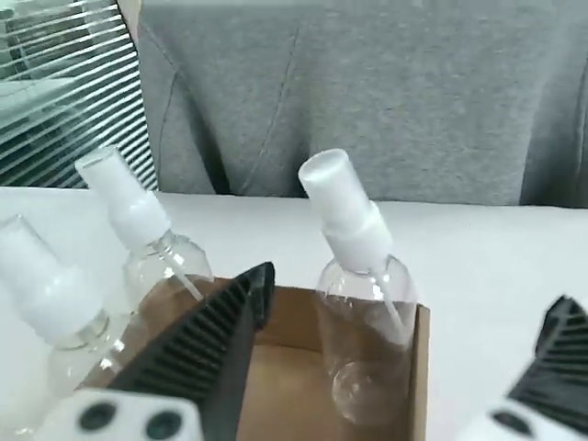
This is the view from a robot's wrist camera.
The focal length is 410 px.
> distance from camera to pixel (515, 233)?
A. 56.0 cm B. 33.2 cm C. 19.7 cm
B. 33.2 cm
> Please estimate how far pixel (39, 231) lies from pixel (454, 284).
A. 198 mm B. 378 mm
B. 378 mm
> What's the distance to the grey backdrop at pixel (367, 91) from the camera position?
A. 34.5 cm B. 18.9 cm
A. 34.5 cm
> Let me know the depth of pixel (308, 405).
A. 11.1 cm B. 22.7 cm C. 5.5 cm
B. 22.7 cm
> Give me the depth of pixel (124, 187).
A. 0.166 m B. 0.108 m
A. 0.166 m
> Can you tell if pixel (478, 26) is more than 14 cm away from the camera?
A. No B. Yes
B. Yes
